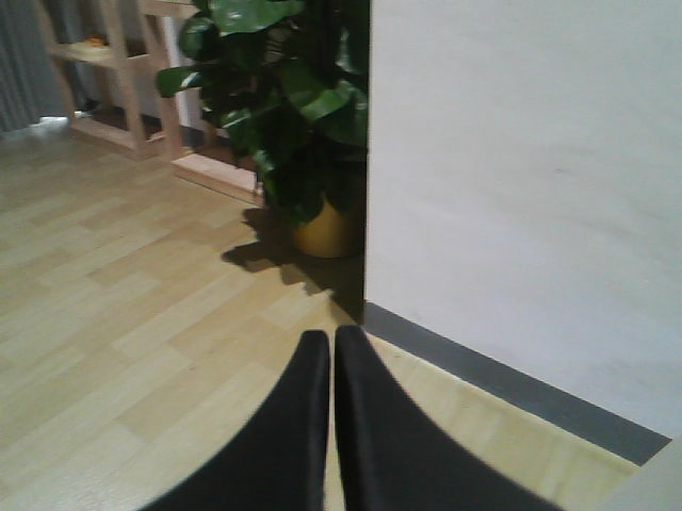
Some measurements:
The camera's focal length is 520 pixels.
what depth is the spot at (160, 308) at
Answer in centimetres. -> 164.4 centimetres.
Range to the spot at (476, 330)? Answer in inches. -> 50.4 inches.
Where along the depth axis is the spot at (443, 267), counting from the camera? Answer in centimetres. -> 126.8 centimetres.
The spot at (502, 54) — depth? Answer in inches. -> 38.5 inches.
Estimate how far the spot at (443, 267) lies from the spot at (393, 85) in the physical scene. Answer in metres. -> 0.442 metres.
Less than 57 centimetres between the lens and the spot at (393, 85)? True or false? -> False.
